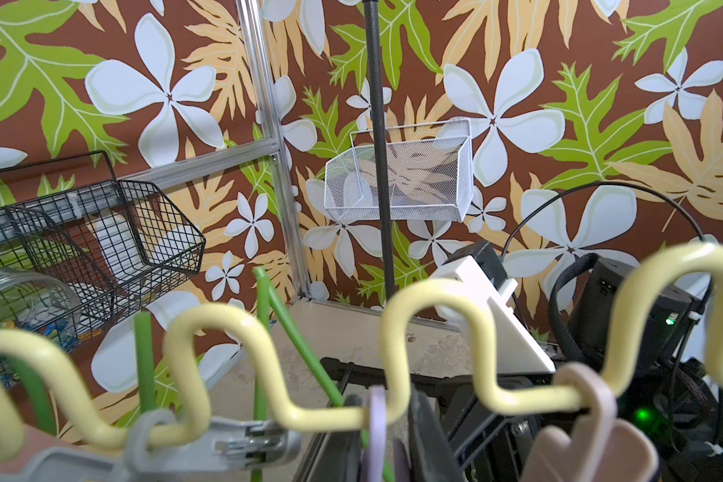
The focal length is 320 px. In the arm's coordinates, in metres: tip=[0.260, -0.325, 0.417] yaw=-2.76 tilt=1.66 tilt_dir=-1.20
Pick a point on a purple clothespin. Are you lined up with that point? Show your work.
Purple clothespin: pixel (377, 449)
Where the gripper would land, going straight down: (389, 412)
Offset right in the image: about -0.002 m
Offset up in the image: about -0.020 m
Image right, in the arm's axes = (cos(yaw), sin(yaw)) = (cos(-2.76), sin(-2.76)) = (-0.928, -0.372)
Image up, in the arm's axes = (-sin(yaw), cos(yaw)) = (0.372, -0.928)
Move = offset right * image right + offset up * image up = -0.002 * (-0.928, -0.372) + (-0.020) * (0.372, -0.928) = (-0.006, 0.019) m
New position = tip + move = (0.260, -0.325) + (-0.006, 0.019) = (0.254, -0.306) m
Distance to move = sqrt((-0.006)^2 + 0.019^2) = 0.01992 m
Lined up (within 0.02 m)? 0.01992 < 0.02, so yes
